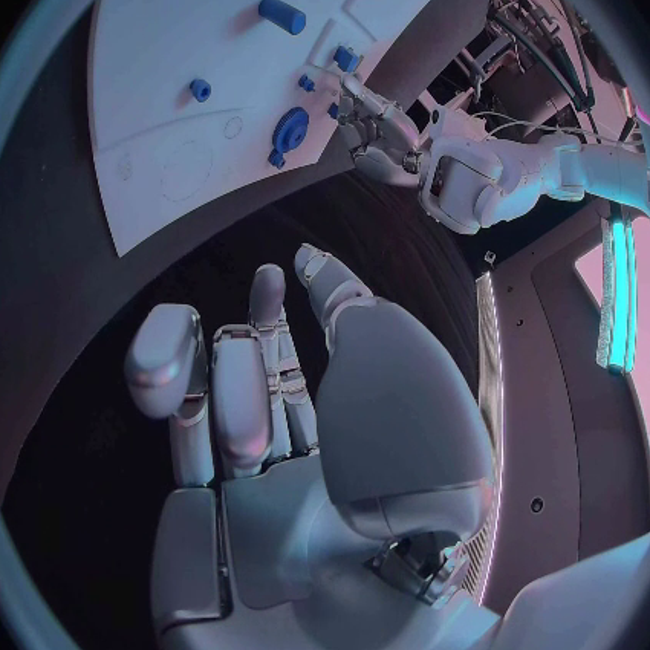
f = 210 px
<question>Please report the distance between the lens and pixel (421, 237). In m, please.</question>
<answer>Roughly 1.622m from the viewpoint.</answer>
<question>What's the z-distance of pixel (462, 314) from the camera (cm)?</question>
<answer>The depth is 162.5cm.</answer>
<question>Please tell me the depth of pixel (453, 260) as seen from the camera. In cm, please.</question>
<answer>Estimated at 196.4cm.</answer>
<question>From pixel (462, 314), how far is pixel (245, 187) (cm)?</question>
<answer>Best guess: 191.4cm.</answer>
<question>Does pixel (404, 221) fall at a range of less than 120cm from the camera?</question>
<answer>No</answer>
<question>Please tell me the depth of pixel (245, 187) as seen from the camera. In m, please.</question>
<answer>0.292m from the camera.</answer>
